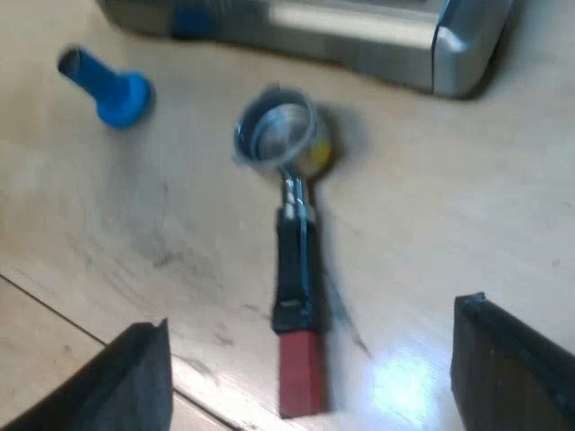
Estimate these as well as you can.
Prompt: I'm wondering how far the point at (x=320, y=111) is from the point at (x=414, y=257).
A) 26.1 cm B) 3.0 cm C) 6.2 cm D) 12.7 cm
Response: D

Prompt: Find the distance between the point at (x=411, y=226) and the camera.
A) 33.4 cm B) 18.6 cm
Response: A

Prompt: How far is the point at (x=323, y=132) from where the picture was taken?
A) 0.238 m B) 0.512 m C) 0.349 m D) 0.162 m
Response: C

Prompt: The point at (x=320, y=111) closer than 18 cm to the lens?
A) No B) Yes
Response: A

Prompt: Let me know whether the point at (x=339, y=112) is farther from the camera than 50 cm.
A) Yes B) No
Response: B

